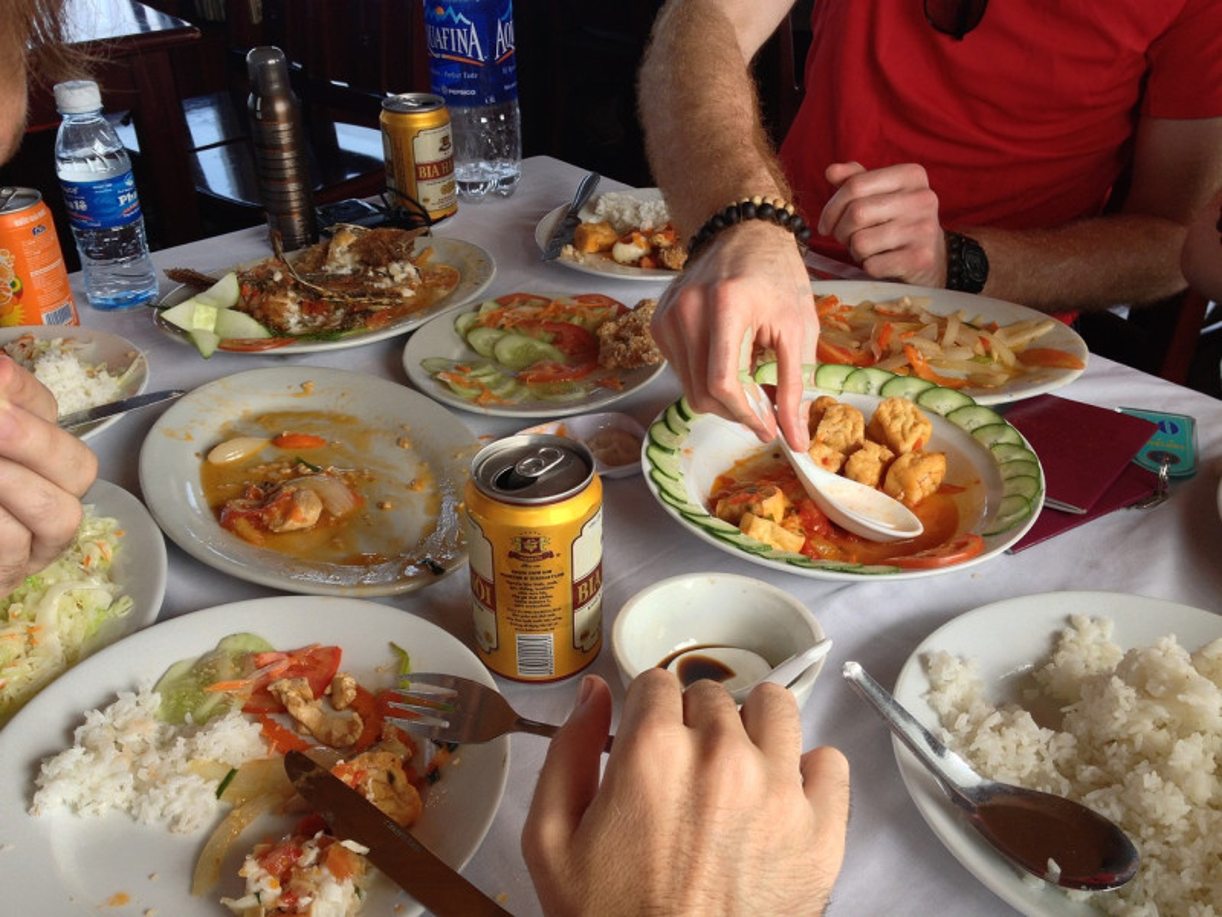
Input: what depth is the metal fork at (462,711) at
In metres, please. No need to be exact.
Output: Roughly 0.66 m
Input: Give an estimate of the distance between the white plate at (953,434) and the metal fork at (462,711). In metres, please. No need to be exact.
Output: Roughly 0.38 m
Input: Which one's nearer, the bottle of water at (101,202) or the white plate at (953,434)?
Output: The white plate
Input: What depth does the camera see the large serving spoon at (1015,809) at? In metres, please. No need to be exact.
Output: Roughly 0.62 m
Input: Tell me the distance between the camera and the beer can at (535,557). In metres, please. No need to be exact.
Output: Roughly 0.67 m
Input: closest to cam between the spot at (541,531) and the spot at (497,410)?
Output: The spot at (541,531)
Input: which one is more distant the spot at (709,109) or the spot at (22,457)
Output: The spot at (709,109)
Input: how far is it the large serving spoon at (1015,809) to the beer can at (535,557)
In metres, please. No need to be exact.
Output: Roughly 0.25 m
